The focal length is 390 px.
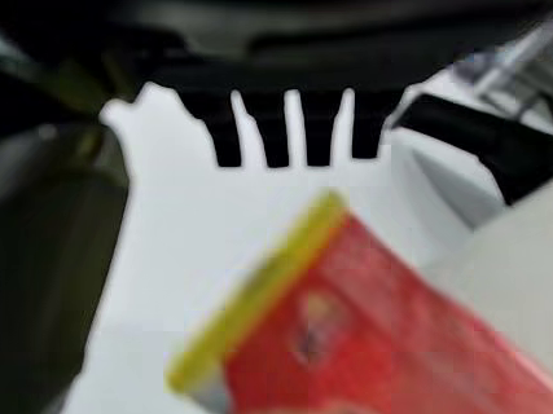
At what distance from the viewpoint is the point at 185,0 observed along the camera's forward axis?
48 millimetres

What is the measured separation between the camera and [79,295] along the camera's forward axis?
0.224ft

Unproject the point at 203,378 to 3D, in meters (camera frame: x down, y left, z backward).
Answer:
(0.039, 0.016, -0.095)

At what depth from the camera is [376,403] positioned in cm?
8.7

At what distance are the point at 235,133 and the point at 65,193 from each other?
0.080 meters

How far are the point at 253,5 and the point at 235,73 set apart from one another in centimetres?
1.6

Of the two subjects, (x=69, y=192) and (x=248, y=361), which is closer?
(x=69, y=192)

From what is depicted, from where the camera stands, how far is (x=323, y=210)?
105 millimetres

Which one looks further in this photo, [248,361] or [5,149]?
[248,361]

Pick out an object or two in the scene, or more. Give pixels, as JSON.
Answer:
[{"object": "can", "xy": [385, 371]}]

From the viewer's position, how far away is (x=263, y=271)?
3.74 inches

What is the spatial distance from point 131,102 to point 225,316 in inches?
2.05

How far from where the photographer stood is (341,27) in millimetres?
51

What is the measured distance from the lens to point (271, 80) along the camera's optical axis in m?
0.069

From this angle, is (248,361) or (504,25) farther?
(248,361)

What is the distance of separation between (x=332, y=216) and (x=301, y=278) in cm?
2.0

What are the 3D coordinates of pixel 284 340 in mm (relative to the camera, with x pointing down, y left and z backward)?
(30, -2, -91)

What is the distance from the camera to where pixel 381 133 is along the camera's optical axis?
4.49 inches
